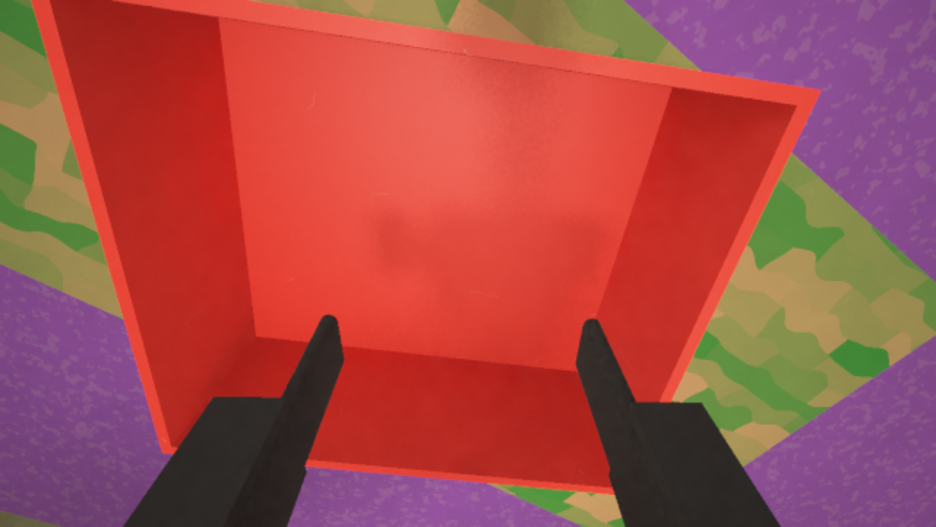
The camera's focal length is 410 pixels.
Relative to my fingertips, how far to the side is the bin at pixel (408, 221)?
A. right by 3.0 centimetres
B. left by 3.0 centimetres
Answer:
B. left by 3.0 centimetres
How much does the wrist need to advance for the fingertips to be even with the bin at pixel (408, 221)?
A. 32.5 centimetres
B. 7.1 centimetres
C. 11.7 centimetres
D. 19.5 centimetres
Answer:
C. 11.7 centimetres
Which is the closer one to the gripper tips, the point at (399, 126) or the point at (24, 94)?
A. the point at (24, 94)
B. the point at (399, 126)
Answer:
B. the point at (399, 126)
